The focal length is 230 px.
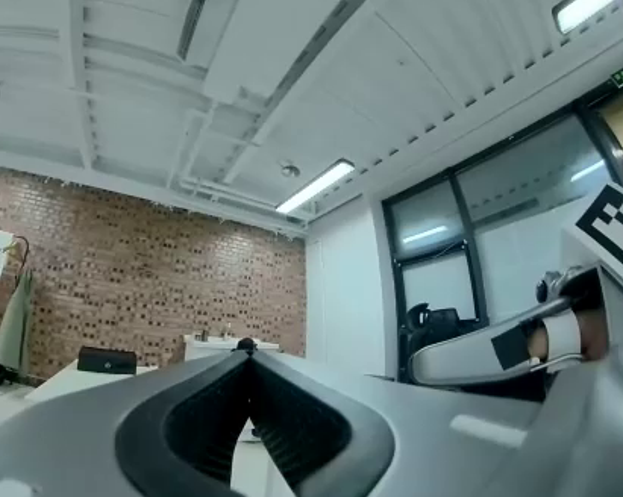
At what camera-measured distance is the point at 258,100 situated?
180.9cm

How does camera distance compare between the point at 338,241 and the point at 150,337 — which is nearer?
the point at 150,337

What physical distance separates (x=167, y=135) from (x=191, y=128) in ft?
1.088

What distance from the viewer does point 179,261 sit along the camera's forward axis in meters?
2.455

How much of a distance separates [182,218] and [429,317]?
2804 mm

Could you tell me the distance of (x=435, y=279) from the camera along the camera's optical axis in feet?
8.396

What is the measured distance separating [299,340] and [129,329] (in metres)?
2.343

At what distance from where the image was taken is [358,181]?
3077 mm

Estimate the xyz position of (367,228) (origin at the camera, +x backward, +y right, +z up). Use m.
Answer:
(-2.996, 0.722, 0.259)

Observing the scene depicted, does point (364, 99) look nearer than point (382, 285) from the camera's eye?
Yes

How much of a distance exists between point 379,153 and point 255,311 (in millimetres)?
2546

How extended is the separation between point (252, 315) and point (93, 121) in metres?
3.097

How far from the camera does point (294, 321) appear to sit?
3369 millimetres

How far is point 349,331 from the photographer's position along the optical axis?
9.445 feet

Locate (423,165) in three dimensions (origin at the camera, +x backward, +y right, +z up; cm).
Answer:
(-252.6, 130.5, 91.1)

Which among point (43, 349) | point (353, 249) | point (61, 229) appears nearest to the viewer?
point (43, 349)

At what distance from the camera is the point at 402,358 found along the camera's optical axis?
2560 mm

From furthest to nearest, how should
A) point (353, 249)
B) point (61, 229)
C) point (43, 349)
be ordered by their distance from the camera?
point (353, 249)
point (61, 229)
point (43, 349)

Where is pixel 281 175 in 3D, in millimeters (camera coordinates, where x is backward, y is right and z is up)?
(-2893, -369, 966)

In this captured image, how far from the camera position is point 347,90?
1815 millimetres

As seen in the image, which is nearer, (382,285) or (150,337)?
(150,337)

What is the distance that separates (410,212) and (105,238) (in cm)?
373.5

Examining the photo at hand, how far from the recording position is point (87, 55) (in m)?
0.879
